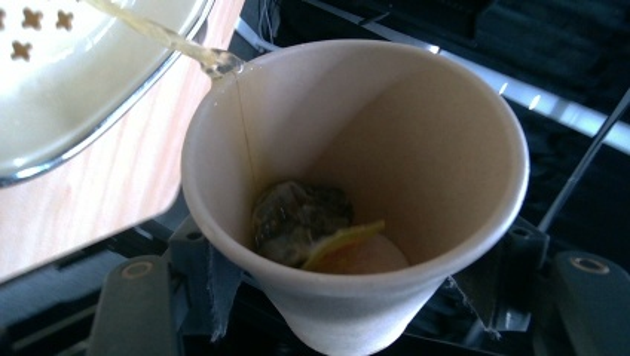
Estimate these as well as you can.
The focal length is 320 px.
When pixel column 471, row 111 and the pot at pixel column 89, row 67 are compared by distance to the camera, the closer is pixel column 471, row 111.
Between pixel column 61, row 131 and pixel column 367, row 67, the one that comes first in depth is pixel column 367, row 67.
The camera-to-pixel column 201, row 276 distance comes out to 71mm.
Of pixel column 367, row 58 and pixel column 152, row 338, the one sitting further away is pixel column 367, row 58.
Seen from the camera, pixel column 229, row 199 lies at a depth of 87mm.
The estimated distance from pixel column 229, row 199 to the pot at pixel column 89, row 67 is 91mm.
